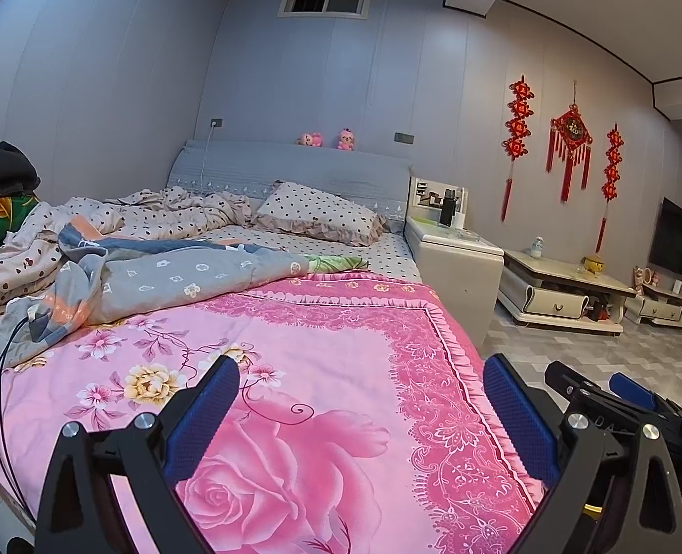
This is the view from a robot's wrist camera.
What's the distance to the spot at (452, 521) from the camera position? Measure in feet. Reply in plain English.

The depth of the spot at (452, 521) is 0.7 feet.

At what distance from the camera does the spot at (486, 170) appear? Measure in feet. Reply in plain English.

The image puts the spot at (486, 170) at a depth of 7.5 feet.

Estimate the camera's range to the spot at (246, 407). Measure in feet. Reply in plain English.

The depth of the spot at (246, 407) is 1.3 feet.

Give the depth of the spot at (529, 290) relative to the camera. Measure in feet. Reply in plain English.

From the lens, the spot at (529, 290) is about 6.3 feet away.

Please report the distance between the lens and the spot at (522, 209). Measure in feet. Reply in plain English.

Looking through the camera, the spot at (522, 209) is about 7.7 feet away.

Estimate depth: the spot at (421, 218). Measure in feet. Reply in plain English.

From the look of it, the spot at (421, 218) is 7.2 feet from the camera.

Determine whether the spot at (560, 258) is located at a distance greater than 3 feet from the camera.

yep

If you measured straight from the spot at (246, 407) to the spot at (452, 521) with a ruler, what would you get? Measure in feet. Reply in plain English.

A straight line from the spot at (246, 407) to the spot at (452, 521) would be 1.0 feet long.

